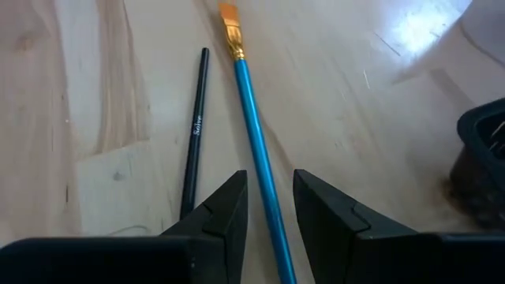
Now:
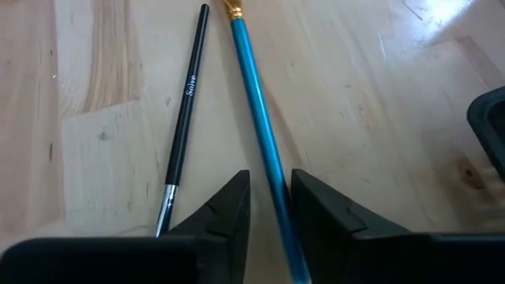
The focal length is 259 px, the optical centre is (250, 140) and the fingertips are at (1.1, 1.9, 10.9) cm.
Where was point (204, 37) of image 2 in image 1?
[207, 78]
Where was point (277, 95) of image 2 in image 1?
[277, 132]
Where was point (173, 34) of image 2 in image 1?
[177, 76]
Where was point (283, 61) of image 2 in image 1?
[281, 98]
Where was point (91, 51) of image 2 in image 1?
[100, 94]
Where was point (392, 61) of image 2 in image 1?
[377, 95]
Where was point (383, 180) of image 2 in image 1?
[377, 202]
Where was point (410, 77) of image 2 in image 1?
[394, 109]
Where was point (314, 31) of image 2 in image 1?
[306, 69]
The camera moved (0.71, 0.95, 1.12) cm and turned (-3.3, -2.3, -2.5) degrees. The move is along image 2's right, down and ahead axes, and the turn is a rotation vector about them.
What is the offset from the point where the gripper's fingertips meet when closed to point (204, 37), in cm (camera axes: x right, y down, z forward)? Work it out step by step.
Same point in image 1: (207, 78)
Lens distortion: small
Corrected for the turn = (207, 78) rotated by (3.3, 2.3, 2.5) degrees = (220, 61)
Disparity in y = 61 - 37 = 24 px
Pixels from centre = 61 - 140 = -79 px
Depth = (focal length * move down - pixels from centre * move ahead) / disparity = (259 * 0.95 - (-79) * 1.12) / 24 = (246.05 - (-88.48)) / 24 = 334.53 / 24 = 13.9 cm
Right of the camera = (x - centre x) * depth / focal length = (204 - 250) * 13.9 / 259 = -2.5 cm
Down from the camera = (y - centre y) * depth / focal length = (37 - 140) * 13.9 / 259 = -5.5 cm
From the fingertips = (right, down, depth) - fingertips = (-2.5, -5.5, 13.9) - (1.1, 1.9, 10.9) = (-3.6, -7.4, 3.0) cm
Between the fingers? no
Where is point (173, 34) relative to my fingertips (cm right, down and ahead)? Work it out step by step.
Same point in image 1: (177, 76)
Lens distortion: small
Corrected for the turn = (177, 76) rotated by (3.3, 2.3, 2.5) degrees = (190, 58)
Disparity in y = 58 - 34 = 24 px
Pixels from centre = 58 - 140 = -82 px
Depth = (focal length * move down - pixels from centre * move ahead) / disparity = (259 * 0.95 - (-82) * 1.12) / 24 = (246.05 - (-91.84)) / 24 = 337.89 / 24 = 14.1 cm
Right of the camera = (x - centre x) * depth / focal length = (173 - 250) * 14.1 / 259 = -4.2 cm
Down from the camera = (y - centre y) * depth / focal length = (34 - 140) * 14.1 / 259 = -5.8 cm
From the fingertips = (right, down, depth) - fingertips = (-4.2, -5.8, 14.1) - (1.1, 1.9, 10.9) = (-5.3, -7.7, 3.2) cm
Between the fingers? no
